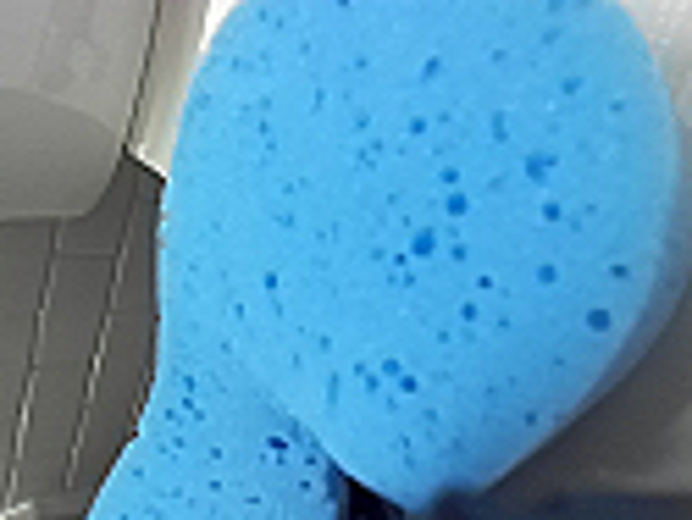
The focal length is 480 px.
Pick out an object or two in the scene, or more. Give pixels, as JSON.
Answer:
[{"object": "sponge", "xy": [434, 251]}]

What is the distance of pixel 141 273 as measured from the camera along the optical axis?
613 mm

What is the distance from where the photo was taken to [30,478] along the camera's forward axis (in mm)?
627

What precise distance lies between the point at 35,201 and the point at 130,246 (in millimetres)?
248

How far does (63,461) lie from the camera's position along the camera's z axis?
2.146 ft

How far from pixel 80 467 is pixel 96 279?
1.033ft

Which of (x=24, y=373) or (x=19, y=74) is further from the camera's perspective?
(x=24, y=373)

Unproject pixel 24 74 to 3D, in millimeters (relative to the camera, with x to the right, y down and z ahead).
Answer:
(-202, -117, 288)

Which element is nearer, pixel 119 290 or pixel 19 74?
pixel 19 74

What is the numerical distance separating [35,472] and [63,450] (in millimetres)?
43

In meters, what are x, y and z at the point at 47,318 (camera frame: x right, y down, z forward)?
(-0.358, 0.070, 0.548)

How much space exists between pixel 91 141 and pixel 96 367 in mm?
405

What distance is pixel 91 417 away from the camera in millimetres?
655

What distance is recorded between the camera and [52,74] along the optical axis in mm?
297

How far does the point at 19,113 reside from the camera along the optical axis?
0.972ft

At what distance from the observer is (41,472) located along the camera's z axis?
0.635 metres

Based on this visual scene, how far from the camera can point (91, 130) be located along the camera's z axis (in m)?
0.329
